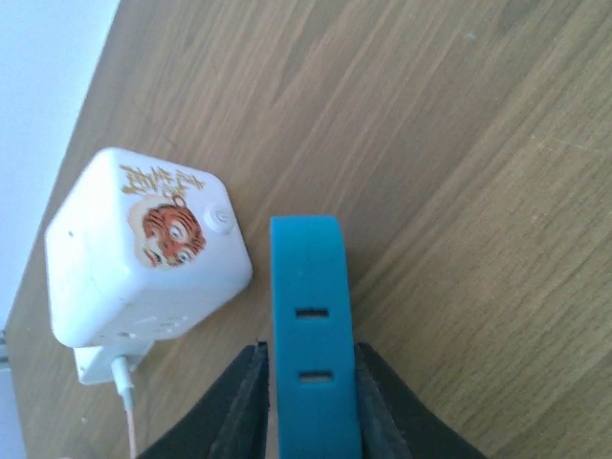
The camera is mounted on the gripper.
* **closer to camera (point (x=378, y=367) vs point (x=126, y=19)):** point (x=378, y=367)
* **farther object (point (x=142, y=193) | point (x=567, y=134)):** point (x=142, y=193)
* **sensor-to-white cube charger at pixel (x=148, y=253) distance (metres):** 0.12
